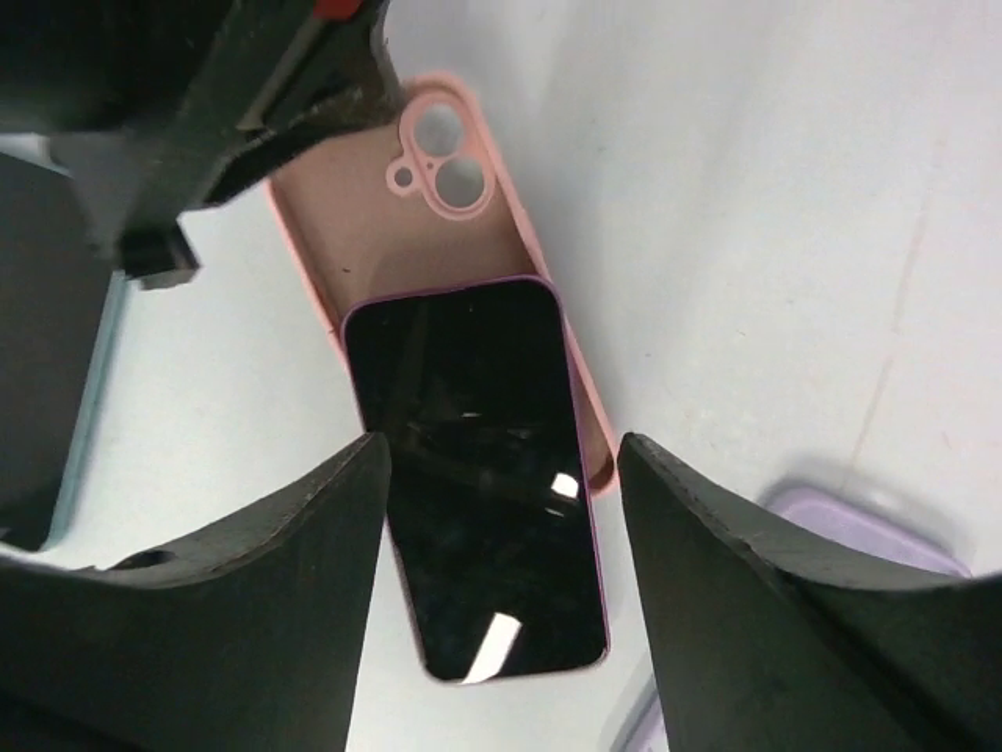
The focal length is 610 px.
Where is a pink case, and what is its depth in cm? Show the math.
Pixel: (370, 235)
Edges: (294, 257), (506, 170)
Span in the image = √((506 − 294)² + (257 − 170)²) = 229 px
Real span ≈ 7.9 cm
Depth = focal length × real span ÷ span in the image = 610 × 7.9 ÷ 229 = 21.0 cm
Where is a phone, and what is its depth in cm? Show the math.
Pixel: (461, 372)
Edges: (446, 291), (510, 676)
Span in the image = √((510 − 446)² + (676 − 291)²) = 390 px
Real span ≈ 13.9 cm
Depth = focal length × real span ÷ span in the image = 610 × 13.9 ÷ 390 = 21.7 cm
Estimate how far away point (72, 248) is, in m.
0.22
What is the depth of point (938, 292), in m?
0.20
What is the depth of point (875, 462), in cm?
21.3
